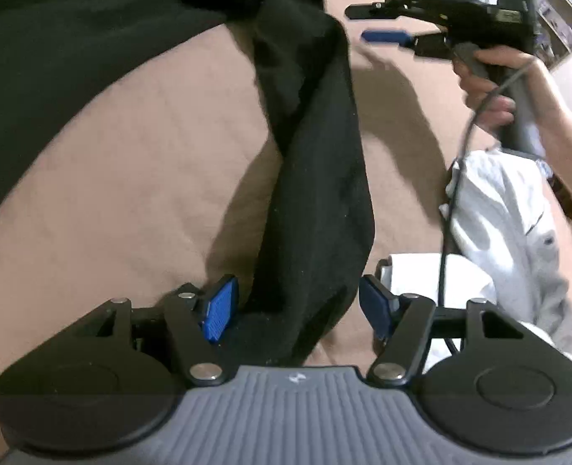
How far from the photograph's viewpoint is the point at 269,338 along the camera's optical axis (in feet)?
0.503

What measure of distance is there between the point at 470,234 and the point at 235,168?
0.711 ft

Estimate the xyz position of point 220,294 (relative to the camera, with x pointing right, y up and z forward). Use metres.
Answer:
(-0.026, -0.025, 0.122)

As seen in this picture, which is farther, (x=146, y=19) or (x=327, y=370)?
(x=146, y=19)

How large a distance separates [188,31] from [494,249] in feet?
1.080

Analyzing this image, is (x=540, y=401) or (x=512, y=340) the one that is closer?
(x=540, y=401)

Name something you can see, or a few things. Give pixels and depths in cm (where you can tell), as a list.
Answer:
- black garment (133,59): 17.7 cm
- tan bed cover (124,201)

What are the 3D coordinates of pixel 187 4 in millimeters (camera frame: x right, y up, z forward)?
(-86, 193, 207)

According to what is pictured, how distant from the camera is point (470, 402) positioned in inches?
1.92

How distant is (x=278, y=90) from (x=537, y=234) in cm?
30.4

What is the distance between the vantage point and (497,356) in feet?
0.197

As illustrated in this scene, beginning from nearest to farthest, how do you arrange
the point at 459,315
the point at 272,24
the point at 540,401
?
the point at 540,401 → the point at 459,315 → the point at 272,24

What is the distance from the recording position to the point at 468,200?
261mm

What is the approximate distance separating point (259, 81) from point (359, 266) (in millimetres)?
154

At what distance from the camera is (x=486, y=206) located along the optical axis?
26.1cm

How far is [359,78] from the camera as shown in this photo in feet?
0.913

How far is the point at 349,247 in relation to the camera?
19.9 centimetres

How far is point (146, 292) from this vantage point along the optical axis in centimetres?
14.3
